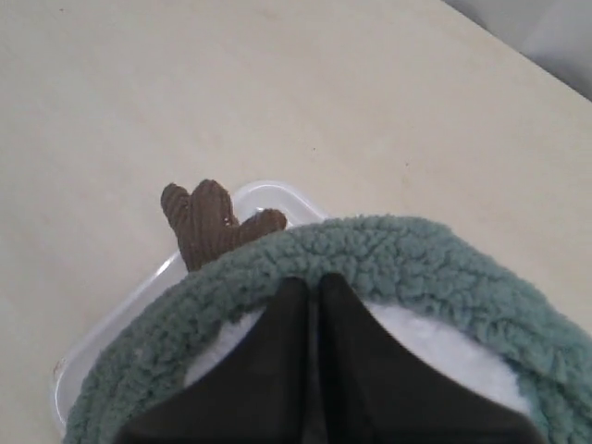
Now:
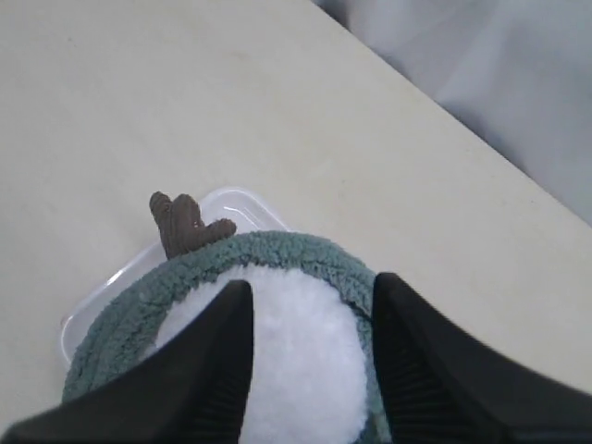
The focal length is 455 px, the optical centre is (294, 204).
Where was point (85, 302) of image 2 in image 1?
[85, 344]
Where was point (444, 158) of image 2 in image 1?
[539, 127]
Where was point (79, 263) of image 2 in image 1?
[75, 291]
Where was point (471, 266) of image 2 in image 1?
[589, 270]
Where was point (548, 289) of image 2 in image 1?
out of view
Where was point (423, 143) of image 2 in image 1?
[509, 109]
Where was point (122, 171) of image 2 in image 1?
[125, 169]
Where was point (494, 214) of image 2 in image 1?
out of view
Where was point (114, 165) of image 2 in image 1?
[115, 161]
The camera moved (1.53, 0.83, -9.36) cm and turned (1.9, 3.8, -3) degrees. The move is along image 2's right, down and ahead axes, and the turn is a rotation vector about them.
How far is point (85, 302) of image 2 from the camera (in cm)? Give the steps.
Same point in image 1: (85, 344)
Lens distortion: small
Without the rotation = (85, 344) rotated by (-1.9, -3.8, 3) degrees = (37, 353)
Disparity in y = 353 − 302 = 51 px
Pixels from centre = 353 − 204 = 149 px
Depth = (focal length × move down − pixels from centre × move ahead) / disparity = (455 × 0.83 − 149 × (-9.36)) / 51 = (377.65 − (-1394.64)) / 51 = 1772.29 / 51 = 34.8 cm
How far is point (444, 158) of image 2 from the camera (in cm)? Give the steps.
Same point in image 1: (539, 127)
Lens distortion: small
Without the rotation = (539, 127) rotated by (-1.9, -3.8, 3) degrees = (504, 156)
Disparity in x = 504 − 444 = 60 px
Pixels from centre = 504 − 294 = 210 px
Depth = (focal length × move right − pixels from centre × move ahead) / disparity = (455 × 1.53 − 210 × (-9.36)) / 60 = (696.15 − (-1965.6)) / 60 = 2661.75 / 60 = 44.4 cm
